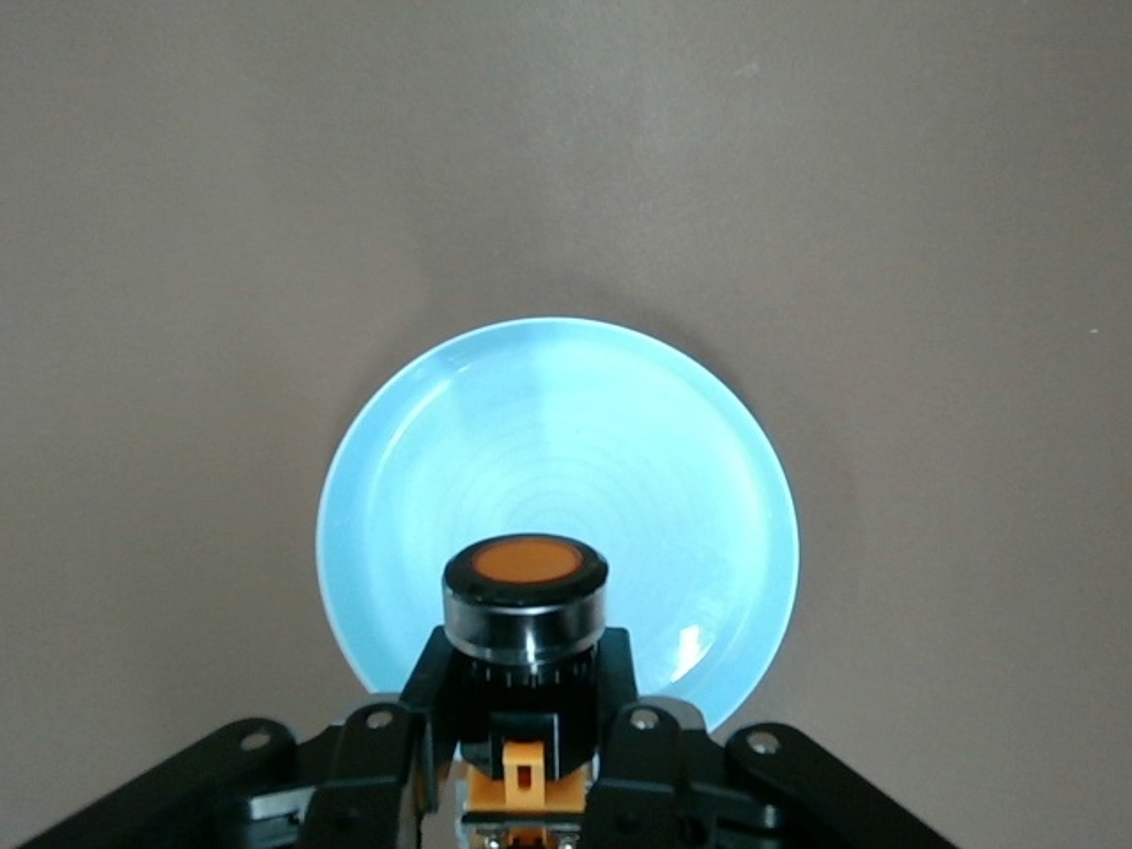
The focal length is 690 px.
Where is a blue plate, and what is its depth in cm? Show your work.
Location: (575, 428)
Edge pixels: (323, 488), (796, 540)
Size in pixels = √((796 − 323)² + (540 − 488)²) = 476 px
Actual size ≈ 18.3 cm
Depth = focal length × actual size / size in pixels = 690 × 18.3 / 476 = 26.5 cm
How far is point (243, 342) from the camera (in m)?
0.276
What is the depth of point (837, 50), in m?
0.251
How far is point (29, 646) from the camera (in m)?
0.299
